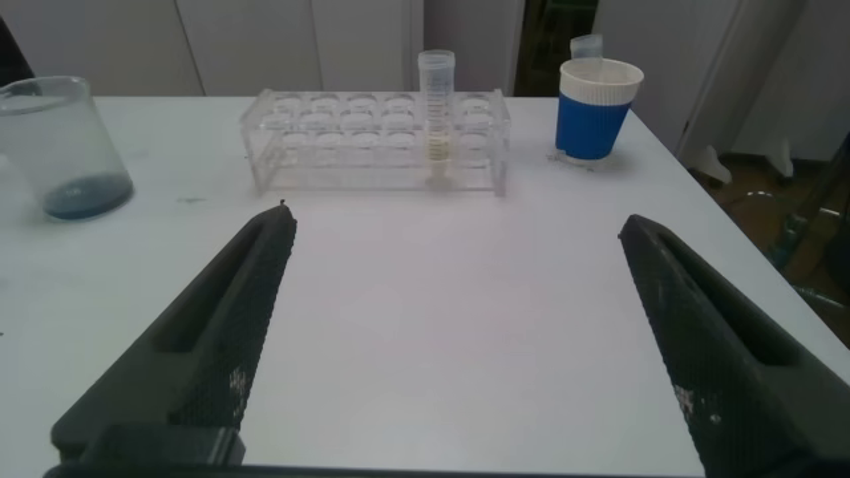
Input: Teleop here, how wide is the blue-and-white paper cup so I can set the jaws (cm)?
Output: 6.4 cm
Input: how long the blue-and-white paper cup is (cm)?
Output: 10.1 cm
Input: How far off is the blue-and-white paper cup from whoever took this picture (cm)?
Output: 41.8 cm
